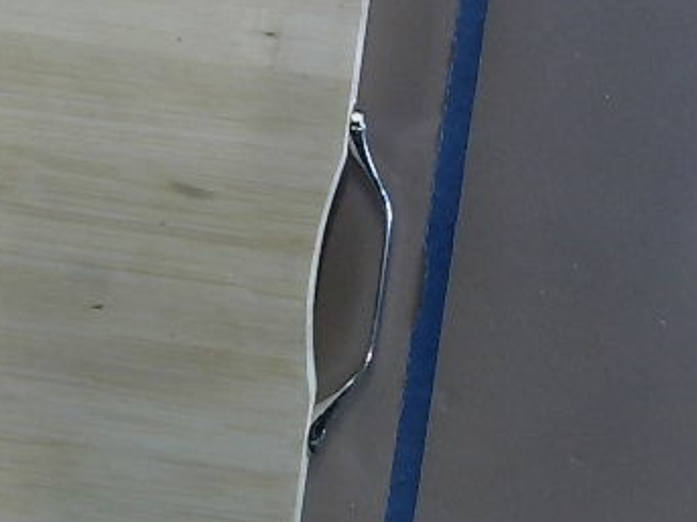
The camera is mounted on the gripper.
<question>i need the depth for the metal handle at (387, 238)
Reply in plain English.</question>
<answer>From the lens, the metal handle at (387, 238) is about 31.9 cm away.</answer>
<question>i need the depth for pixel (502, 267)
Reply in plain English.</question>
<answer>From the lens, pixel (502, 267) is about 32.0 cm away.</answer>
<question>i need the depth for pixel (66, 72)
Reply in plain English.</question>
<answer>From the lens, pixel (66, 72) is about 31.3 cm away.</answer>
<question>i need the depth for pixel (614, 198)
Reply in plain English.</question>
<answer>From the lens, pixel (614, 198) is about 31.5 cm away.</answer>
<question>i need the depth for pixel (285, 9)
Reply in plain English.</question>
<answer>From the lens, pixel (285, 9) is about 30.6 cm away.</answer>
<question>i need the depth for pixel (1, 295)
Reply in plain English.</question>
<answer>From the lens, pixel (1, 295) is about 31.9 cm away.</answer>
